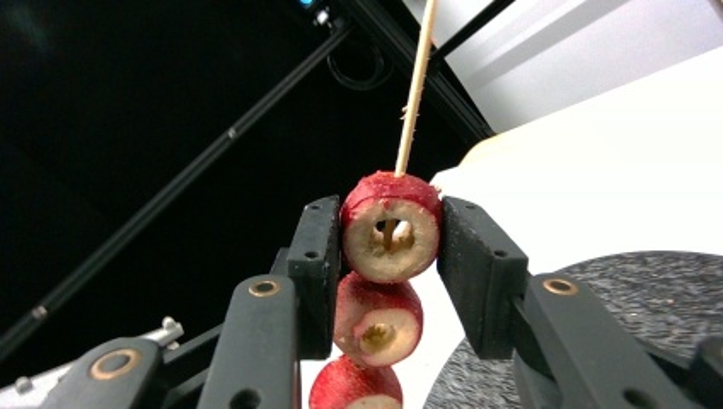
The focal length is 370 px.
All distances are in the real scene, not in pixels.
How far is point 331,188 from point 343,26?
63.1 centimetres

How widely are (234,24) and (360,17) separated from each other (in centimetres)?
45.4

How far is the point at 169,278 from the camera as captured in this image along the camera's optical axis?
116.4 centimetres

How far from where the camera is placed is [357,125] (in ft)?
4.792

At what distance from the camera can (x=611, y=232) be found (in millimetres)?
259

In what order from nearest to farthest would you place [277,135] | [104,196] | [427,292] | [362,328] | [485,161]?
[362,328]
[427,292]
[485,161]
[104,196]
[277,135]

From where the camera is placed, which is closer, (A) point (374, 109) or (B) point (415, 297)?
(B) point (415, 297)

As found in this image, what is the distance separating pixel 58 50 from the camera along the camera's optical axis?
1.080 meters

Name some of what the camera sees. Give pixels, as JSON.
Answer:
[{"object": "top fruit", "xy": [391, 229]}]

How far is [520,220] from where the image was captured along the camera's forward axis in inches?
14.00

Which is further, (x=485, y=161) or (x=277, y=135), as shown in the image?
(x=277, y=135)

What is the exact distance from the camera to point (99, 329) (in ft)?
3.541

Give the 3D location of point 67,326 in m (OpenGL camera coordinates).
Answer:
(-0.834, -0.348, -1.045)

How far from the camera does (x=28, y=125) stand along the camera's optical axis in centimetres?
104.4

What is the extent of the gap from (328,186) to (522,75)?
3.001 ft

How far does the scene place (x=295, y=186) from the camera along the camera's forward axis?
1.347 m

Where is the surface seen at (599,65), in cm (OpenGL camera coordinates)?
(85.3, 49.6, -131.5)

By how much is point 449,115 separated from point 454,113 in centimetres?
3.2
